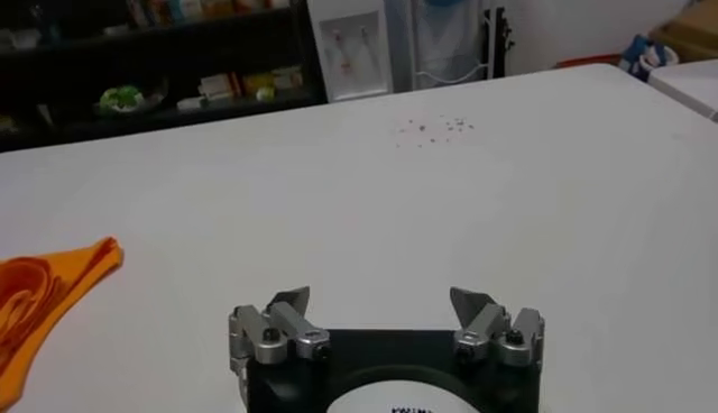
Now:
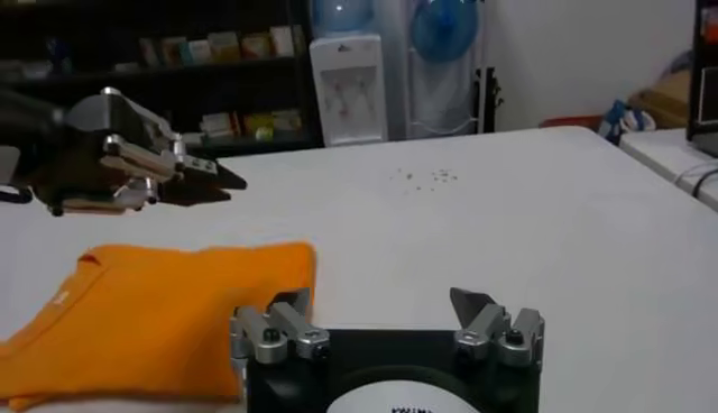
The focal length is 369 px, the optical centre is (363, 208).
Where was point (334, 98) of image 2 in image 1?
[335, 49]
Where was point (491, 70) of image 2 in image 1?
[501, 10]
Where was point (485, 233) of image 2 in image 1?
[505, 185]
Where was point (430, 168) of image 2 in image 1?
[442, 119]
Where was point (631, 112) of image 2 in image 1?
[652, 48]
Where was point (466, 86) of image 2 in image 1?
[474, 30]
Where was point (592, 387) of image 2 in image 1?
[627, 341]
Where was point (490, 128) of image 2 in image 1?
[501, 73]
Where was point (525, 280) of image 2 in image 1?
[550, 231]
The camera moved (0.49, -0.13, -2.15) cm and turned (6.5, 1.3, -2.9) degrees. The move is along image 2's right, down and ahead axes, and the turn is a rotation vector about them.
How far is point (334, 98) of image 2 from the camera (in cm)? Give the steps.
Same point in image 1: (335, 49)
Lens distortion: small
Without the rotation = (335, 49) rotated by (-6.5, -1.3, 2.9) degrees = (335, 95)
Parallax in y = 95 − 98 = -3 px, too small to triangulate
Depth ≈ 163.1 cm
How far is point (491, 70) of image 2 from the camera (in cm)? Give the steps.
Same point in image 1: (501, 10)
Lens distortion: small
Without the rotation = (501, 10) rotated by (-6.5, -1.3, 2.9) degrees = (493, 69)
Parallax in x = 493 − 491 = 2 px, too small to triangulate
Depth ≈ 181.9 cm
